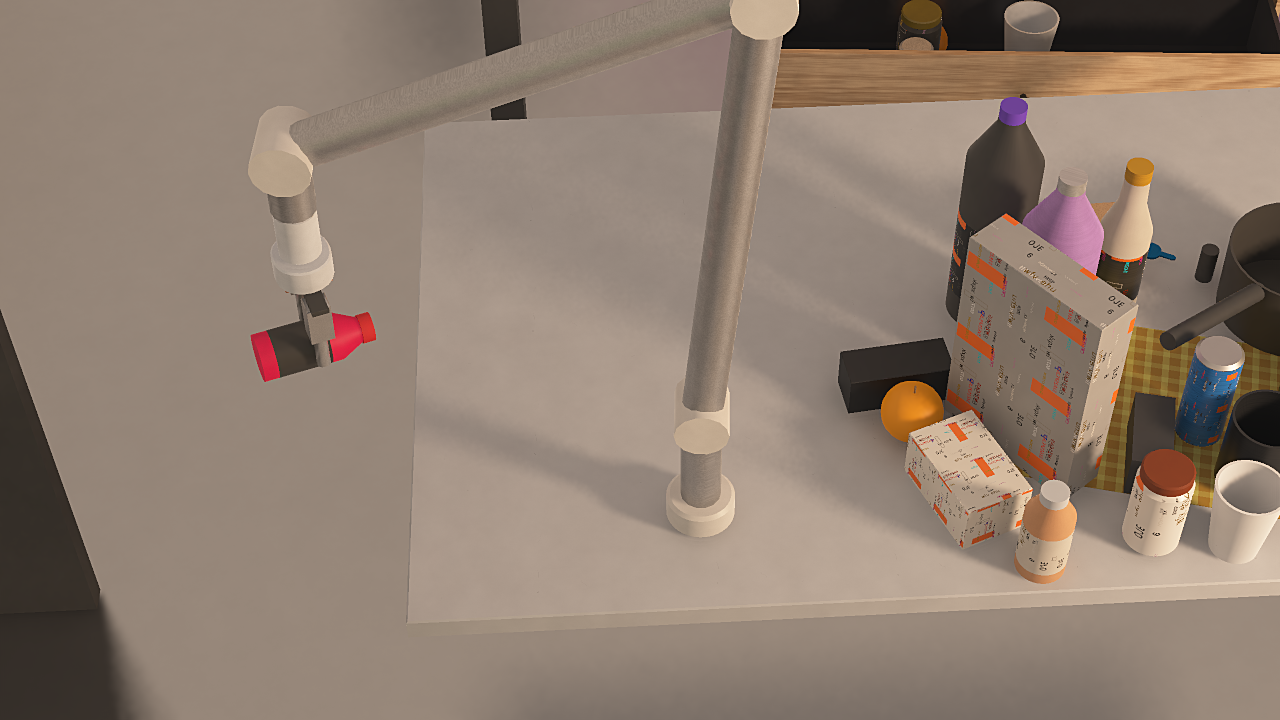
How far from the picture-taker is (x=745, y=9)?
1648mm

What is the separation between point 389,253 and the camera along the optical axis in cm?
346.8

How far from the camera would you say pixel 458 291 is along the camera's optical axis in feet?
7.966

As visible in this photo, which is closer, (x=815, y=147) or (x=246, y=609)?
(x=815, y=147)

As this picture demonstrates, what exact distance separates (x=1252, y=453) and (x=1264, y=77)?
108.7cm

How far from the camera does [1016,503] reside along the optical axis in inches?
83.90

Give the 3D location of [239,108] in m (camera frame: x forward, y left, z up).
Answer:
(3.740, 0.754, 0.473)

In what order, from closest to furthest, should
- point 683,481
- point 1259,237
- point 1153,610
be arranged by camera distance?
1. point 683,481
2. point 1259,237
3. point 1153,610

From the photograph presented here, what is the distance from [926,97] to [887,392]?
959 mm

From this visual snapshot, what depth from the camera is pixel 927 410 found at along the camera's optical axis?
221.0 centimetres

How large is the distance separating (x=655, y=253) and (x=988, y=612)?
0.845m

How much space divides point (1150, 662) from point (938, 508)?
854 millimetres

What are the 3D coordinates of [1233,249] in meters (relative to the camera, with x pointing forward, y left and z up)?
(2.386, -0.712, 0.133)

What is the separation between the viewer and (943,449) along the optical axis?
216.3 centimetres

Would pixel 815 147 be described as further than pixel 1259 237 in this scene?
Yes

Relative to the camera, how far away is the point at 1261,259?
2437mm

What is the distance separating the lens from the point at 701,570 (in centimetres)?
213.5

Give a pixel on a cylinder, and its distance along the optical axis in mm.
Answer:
(1207, 263), 2397 mm
